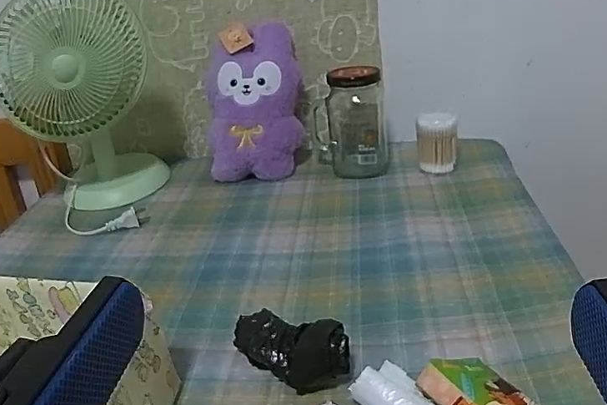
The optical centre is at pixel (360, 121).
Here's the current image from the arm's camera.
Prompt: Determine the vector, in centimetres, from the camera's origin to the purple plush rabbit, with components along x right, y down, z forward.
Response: -14.3, -6.8, 69.1

